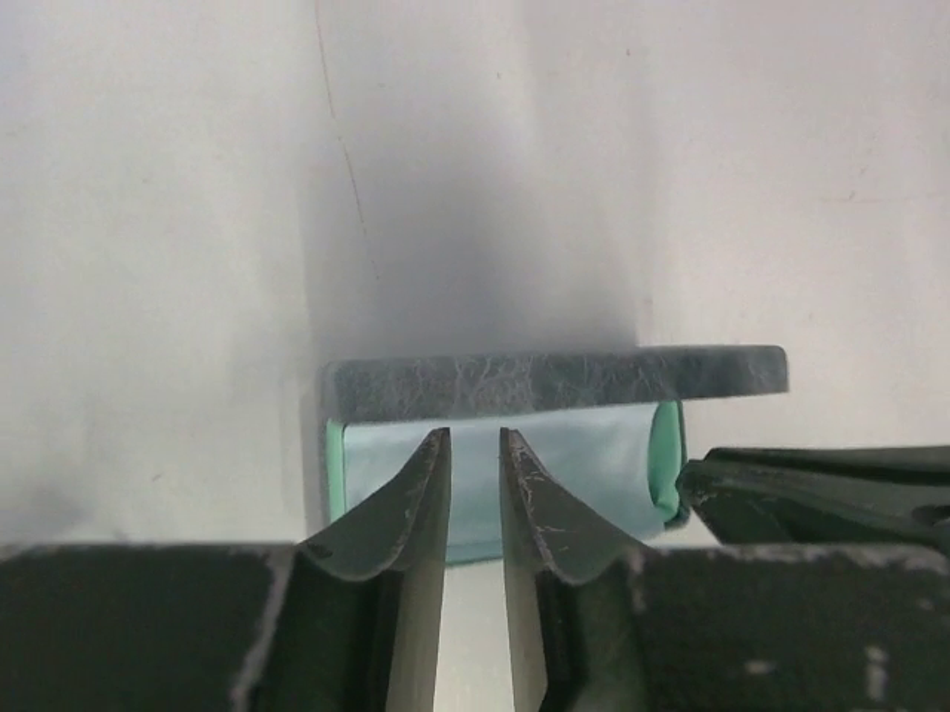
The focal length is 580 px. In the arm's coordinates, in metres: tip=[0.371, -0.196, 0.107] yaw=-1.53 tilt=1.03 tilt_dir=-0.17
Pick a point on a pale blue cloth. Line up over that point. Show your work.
Pale blue cloth: at (587, 460)
Going straight down, the gripper lands at: (401, 429)
Offset right in the picture ≈ 0.086 m
Offset up in the picture ≈ -0.016 m
Picture right, in the arm's axes = (cos(yaw), sin(yaw)) = (cos(-1.53), sin(-1.53)) = (0.041, -0.999)
Picture up, in the arm's axes = (-sin(yaw), cos(yaw)) = (0.999, 0.041)
Move = offset right × picture right + offset up × picture up = 0.086 × (0.041, -0.999) + (-0.016) × (0.999, 0.041) = (-0.012, -0.087) m
Target = tip + move = (0.371, -0.196) + (-0.012, -0.087) = (0.359, -0.283) m
Length of the move = √((-0.012)² + (-0.087)²) = 0.088 m
Lined up before moving (within 0.02 m)? 0.088 ≥ 0.02, so no
